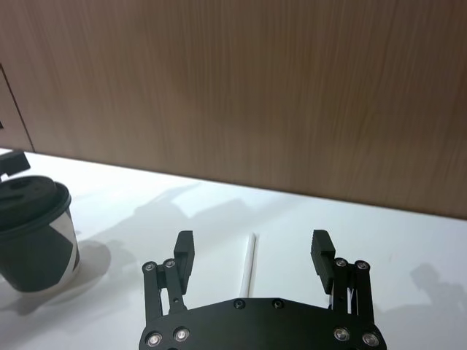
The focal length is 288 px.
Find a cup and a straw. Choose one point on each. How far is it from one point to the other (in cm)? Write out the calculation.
Cup: at (33, 233), depth ≈ 24.9 cm
Straw: at (249, 262), depth ≈ 32.6 cm
Gap in the image plane ≈ 19.8 cm
Depth gap = 32.6 − 24.9 = 7.7 cm
Distance = √(gap in the image plane² + depth gap²) = √(19.8² + 7.7²) = 21.2 cm
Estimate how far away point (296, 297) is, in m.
0.288
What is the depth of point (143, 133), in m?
0.492
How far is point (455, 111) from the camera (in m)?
0.324
